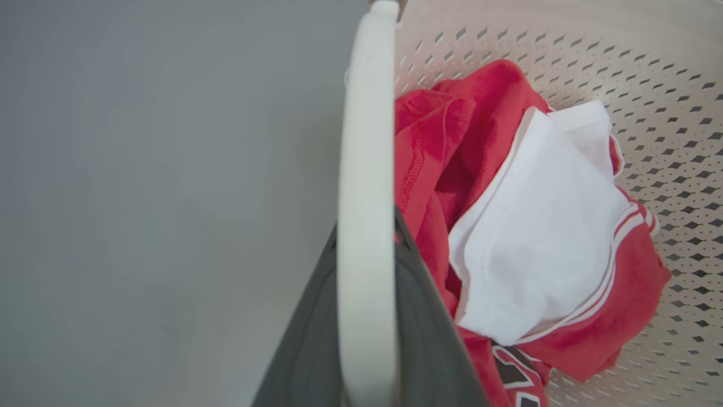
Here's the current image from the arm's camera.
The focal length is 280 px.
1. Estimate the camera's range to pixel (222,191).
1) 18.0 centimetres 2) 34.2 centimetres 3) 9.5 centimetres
1) 18.0 centimetres
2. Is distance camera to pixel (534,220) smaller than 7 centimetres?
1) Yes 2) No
2) No
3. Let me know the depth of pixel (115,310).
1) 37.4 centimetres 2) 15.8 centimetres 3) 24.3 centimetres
2) 15.8 centimetres
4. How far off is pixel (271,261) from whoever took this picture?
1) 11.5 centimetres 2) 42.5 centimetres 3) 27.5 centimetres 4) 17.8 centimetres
4) 17.8 centimetres
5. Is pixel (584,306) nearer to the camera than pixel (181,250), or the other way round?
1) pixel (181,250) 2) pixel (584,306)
2) pixel (584,306)
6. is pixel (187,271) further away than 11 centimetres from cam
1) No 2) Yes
2) Yes
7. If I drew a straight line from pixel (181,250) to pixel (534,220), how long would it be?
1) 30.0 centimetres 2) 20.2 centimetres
2) 20.2 centimetres
